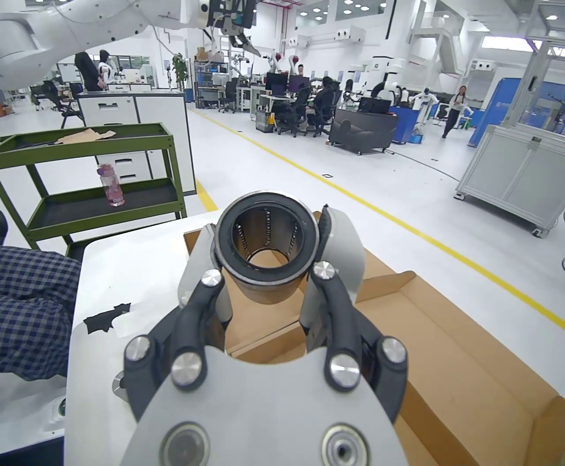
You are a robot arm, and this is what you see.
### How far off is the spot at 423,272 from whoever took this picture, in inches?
53.6 in, roughly.

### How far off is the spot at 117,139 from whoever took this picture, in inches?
31.3 in, roughly.

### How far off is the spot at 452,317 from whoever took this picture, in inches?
16.5 in, roughly.

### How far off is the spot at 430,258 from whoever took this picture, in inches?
58.6 in, roughly.

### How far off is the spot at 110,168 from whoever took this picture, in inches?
39.5 in, roughly.

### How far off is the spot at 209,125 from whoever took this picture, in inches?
184.6 in, roughly.

